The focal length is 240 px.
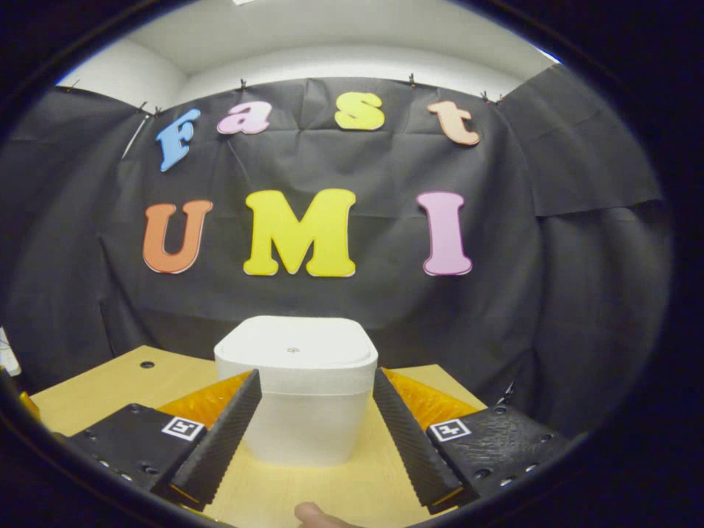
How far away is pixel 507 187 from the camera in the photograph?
70.2 cm

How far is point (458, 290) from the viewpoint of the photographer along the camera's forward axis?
0.71 meters

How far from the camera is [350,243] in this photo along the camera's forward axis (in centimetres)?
71.1

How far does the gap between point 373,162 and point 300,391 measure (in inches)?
30.33

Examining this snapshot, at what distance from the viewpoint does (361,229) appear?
714 mm

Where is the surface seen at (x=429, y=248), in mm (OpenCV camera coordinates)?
(242, -54, 701)

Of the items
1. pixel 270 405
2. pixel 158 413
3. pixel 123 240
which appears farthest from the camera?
pixel 123 240

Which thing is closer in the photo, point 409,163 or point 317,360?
point 317,360

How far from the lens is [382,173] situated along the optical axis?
733 millimetres

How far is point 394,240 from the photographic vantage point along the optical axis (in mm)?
716

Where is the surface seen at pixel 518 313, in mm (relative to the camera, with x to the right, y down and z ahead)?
(641, 199, 702)

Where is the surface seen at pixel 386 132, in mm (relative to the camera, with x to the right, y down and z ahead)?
(148, -556, 740)

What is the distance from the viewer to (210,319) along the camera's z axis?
66.0 centimetres

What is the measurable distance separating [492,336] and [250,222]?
0.96 metres

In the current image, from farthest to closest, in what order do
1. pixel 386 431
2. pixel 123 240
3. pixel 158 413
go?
pixel 123 240
pixel 386 431
pixel 158 413

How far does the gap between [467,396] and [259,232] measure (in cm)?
86.1

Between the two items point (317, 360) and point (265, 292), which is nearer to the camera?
point (317, 360)

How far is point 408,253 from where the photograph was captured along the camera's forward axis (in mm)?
708

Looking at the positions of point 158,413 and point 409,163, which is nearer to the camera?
point 158,413

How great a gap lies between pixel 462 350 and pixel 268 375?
73.7cm

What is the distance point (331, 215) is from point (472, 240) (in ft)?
1.54

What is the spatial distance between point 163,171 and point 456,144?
46.20 inches

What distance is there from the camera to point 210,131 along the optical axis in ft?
2.28
